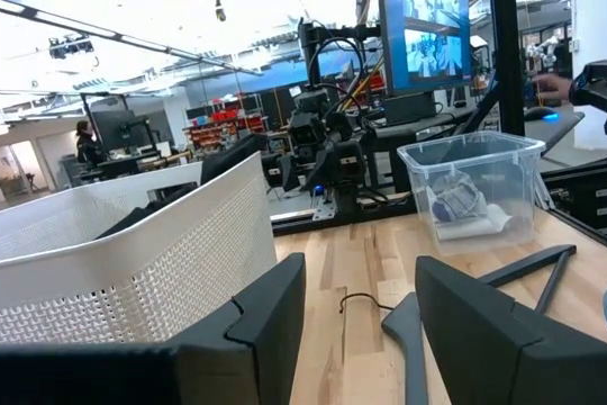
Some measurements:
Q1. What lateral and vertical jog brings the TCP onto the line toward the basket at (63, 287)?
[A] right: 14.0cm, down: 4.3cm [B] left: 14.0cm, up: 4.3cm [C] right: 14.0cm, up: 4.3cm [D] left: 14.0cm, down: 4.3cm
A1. D

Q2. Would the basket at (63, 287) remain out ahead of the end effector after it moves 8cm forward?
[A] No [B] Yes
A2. A

